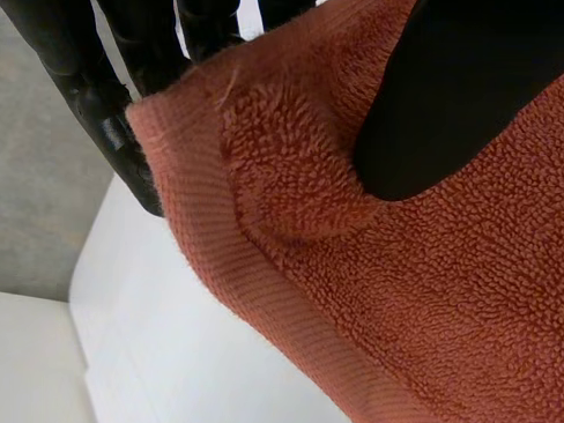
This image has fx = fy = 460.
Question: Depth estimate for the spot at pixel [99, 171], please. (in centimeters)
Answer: roughly 56.4 centimeters

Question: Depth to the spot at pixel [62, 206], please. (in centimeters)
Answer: roughly 55.6 centimeters

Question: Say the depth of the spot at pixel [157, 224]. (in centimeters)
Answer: roughly 44.5 centimeters

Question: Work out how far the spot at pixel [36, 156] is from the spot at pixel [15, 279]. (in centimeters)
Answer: roughly 16.0 centimeters

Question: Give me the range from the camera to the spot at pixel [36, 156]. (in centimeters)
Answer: roughly 51.5 centimeters

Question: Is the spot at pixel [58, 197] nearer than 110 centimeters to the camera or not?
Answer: yes

